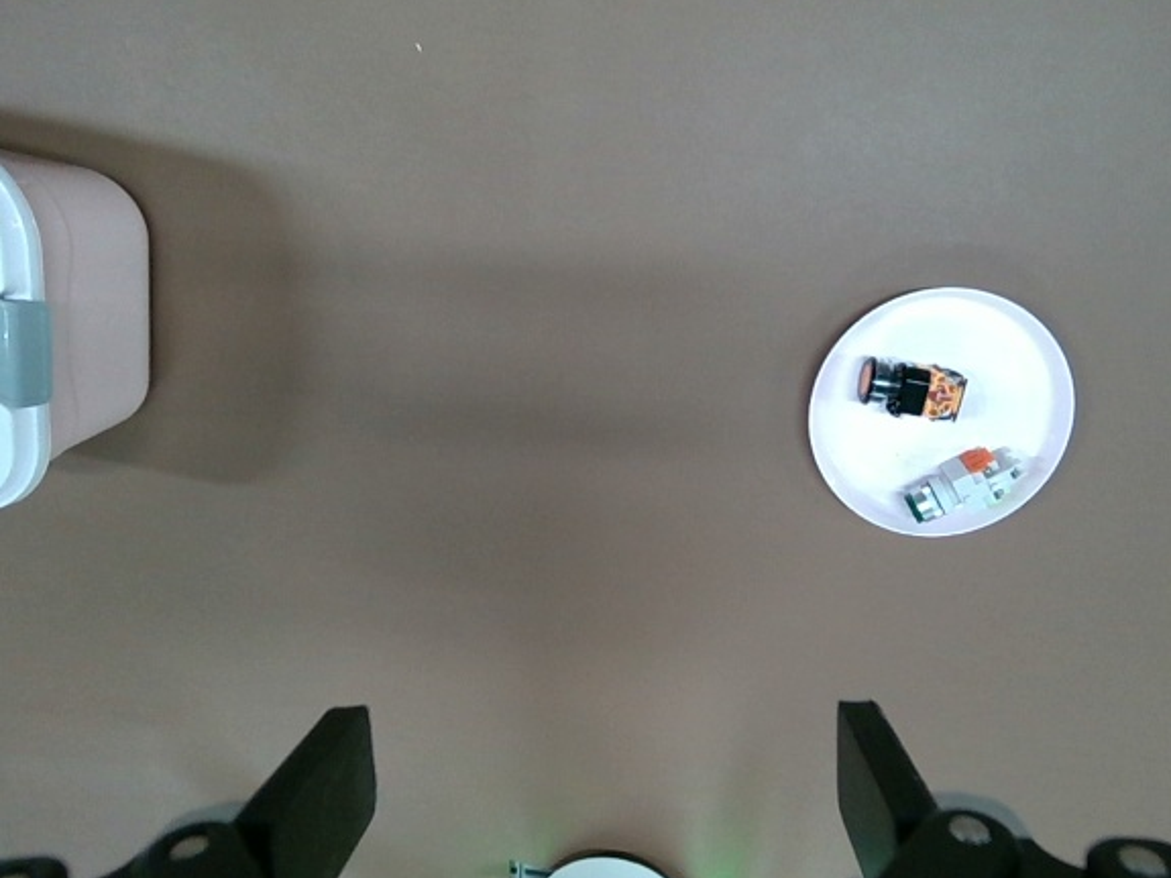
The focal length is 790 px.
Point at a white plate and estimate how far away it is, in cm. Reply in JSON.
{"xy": [870, 453], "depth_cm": 58.6}
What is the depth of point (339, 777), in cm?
13.3
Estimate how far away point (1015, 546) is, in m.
0.601
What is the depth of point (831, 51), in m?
0.517
